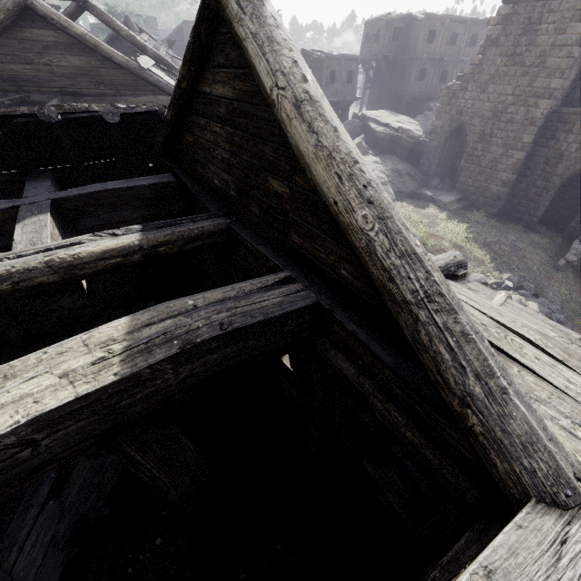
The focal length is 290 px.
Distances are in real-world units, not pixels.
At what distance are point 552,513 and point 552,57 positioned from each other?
845 inches

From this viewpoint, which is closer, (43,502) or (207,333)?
(207,333)

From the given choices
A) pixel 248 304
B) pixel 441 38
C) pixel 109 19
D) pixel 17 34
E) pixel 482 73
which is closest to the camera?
pixel 248 304

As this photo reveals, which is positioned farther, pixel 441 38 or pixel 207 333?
pixel 441 38

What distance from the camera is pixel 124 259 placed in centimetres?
365

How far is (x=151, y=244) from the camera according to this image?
3.74m

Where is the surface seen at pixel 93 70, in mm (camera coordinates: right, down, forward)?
(-6696, -7466, 9852)

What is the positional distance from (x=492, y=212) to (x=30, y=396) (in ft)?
75.3

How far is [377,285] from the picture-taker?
2027mm

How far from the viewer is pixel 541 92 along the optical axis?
593 inches

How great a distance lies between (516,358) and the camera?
8.59 ft

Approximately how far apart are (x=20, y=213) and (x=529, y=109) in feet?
72.4

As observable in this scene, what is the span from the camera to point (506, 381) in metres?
1.70

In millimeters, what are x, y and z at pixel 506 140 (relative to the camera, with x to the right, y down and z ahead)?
(12524, -8728, 16875)

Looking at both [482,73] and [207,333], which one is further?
[482,73]

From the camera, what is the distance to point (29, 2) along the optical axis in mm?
8445

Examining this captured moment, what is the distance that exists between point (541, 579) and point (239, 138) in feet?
13.9

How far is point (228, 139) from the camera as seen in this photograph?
3820 mm

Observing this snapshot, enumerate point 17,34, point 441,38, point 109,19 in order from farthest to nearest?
1. point 441,38
2. point 109,19
3. point 17,34

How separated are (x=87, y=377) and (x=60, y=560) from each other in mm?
5589

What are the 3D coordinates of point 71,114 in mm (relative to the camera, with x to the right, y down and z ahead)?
(-3594, -2879, 4762)

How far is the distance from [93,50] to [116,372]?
40.7 ft

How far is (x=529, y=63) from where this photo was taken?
15.0m
